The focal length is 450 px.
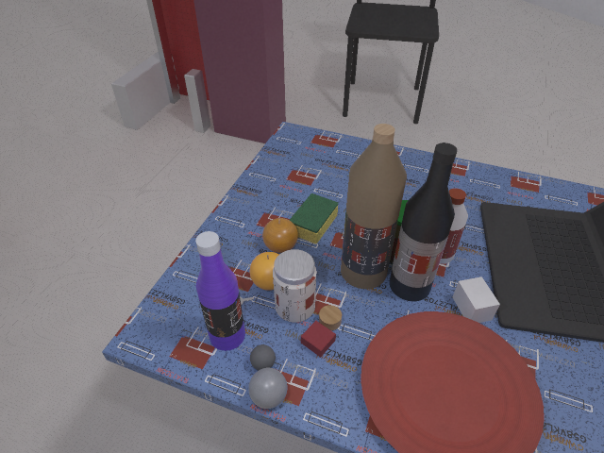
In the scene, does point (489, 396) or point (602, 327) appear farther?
point (602, 327)

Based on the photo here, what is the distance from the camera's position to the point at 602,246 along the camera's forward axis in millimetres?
879

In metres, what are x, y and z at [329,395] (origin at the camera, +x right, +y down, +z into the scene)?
(0.042, 0.256, 0.683)

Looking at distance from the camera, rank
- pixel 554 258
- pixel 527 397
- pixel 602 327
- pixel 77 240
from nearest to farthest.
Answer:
1. pixel 527 397
2. pixel 602 327
3. pixel 554 258
4. pixel 77 240

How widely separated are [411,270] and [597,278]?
1.210 ft

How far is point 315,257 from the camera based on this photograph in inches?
34.80

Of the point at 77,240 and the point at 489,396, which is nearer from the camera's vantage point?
the point at 489,396

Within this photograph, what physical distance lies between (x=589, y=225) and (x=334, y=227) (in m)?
0.53

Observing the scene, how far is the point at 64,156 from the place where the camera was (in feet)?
7.22

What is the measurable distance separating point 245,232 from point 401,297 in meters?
0.34

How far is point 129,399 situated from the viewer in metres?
1.33

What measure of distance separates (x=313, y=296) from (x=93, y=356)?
1.00m

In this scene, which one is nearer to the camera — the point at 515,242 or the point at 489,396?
the point at 489,396

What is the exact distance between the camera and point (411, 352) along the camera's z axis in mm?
731

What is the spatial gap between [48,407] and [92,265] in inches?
21.37

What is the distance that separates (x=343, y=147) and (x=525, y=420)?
28.68 inches

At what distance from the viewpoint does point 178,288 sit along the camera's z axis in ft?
2.72

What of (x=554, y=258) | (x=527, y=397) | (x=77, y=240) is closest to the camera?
(x=527, y=397)

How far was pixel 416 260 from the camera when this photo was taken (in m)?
0.73

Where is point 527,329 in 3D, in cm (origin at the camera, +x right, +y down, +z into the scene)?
(37.8, 17.4, 75.8)

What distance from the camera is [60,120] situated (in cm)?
243.6

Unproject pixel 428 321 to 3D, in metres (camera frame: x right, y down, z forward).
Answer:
(0.214, 0.160, 0.759)

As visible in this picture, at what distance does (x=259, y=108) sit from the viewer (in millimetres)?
2139
